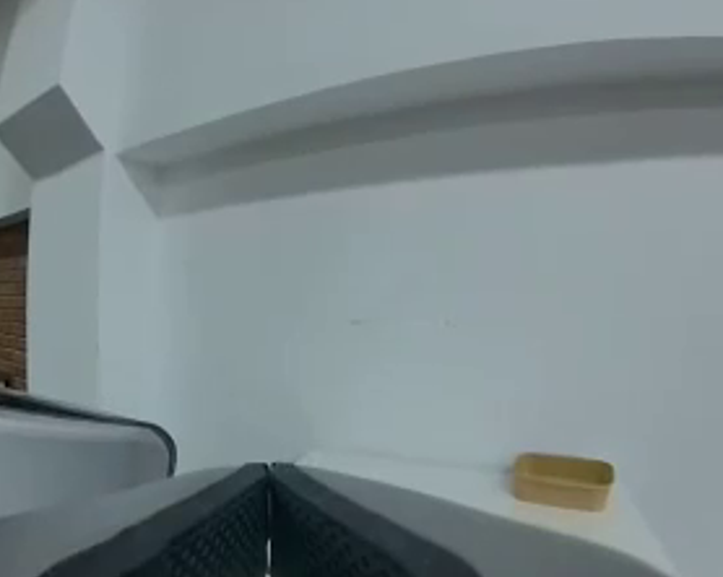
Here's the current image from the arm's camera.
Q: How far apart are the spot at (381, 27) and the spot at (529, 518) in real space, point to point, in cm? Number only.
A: 90.1
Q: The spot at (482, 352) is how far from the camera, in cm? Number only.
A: 77.7
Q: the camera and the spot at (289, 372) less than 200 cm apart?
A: Yes
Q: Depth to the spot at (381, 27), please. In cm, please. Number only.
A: 68.9
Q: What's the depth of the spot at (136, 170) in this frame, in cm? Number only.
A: 96.9
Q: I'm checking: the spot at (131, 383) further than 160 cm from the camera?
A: No
